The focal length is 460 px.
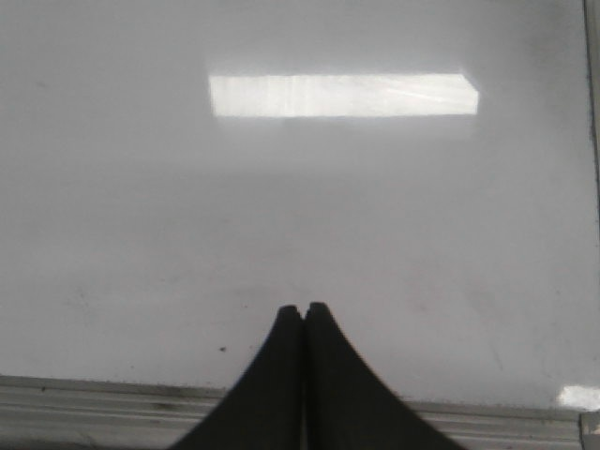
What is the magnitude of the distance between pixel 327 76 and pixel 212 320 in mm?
101

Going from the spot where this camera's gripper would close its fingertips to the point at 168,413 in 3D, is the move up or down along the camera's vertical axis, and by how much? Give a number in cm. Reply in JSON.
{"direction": "down", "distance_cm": 3.5}

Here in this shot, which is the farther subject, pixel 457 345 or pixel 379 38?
pixel 379 38

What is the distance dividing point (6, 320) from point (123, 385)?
4.8 centimetres

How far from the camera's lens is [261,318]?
16.2 centimetres

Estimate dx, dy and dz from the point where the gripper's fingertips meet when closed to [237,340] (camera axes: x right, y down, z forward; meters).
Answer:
(-0.024, 0.012, 0.042)

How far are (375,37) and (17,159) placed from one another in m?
0.143

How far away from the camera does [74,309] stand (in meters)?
0.163

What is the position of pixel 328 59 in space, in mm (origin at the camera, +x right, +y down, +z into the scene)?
(10, -60, 179)

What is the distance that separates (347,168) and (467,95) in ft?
0.176

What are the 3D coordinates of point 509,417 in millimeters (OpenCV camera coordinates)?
(68, 67, 153)

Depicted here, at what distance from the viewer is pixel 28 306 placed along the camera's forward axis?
0.536 feet

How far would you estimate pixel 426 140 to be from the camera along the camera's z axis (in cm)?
17.3

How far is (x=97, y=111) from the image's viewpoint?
0.573 feet

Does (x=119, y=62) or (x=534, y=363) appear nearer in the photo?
(x=534, y=363)

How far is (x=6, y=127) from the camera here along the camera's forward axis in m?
0.173

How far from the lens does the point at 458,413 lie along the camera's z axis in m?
0.154

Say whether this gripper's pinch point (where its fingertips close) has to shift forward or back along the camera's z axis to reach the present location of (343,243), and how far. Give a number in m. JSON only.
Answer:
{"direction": "forward", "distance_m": 0.049}

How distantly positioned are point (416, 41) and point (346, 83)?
0.032 m

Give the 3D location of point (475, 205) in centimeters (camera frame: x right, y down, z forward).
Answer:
(6.3, -0.3, 16.8)

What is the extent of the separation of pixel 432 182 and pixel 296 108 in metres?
0.058

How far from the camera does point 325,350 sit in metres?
0.089

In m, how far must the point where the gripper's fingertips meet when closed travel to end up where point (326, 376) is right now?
0.037

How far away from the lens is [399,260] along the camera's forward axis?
6.50 inches
